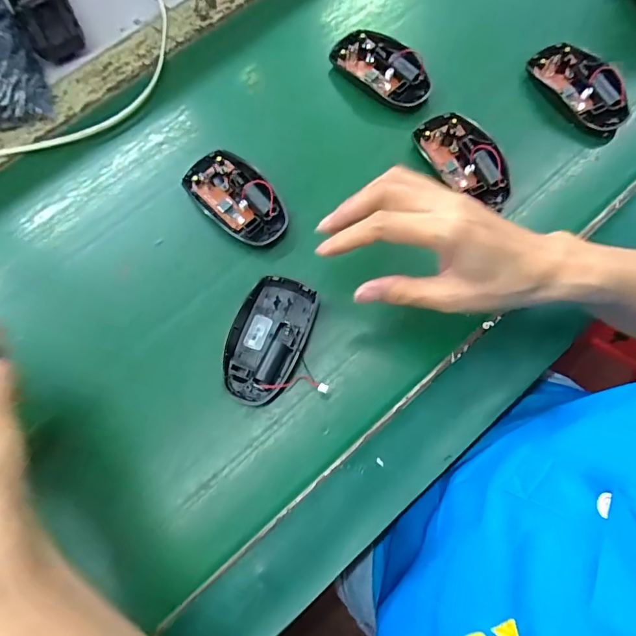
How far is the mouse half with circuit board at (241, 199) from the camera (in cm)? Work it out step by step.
Opposite edges: (196, 162), (281, 237)
Real size ≈ 9.9 cm
Apparent size = √((281 − 196)² + (237 − 162)²) = 113 px
Focal length ≈ 440 px
Depth = focal length × real size / apparent size = 440 × 9.9 / 113 = 38.5 cm
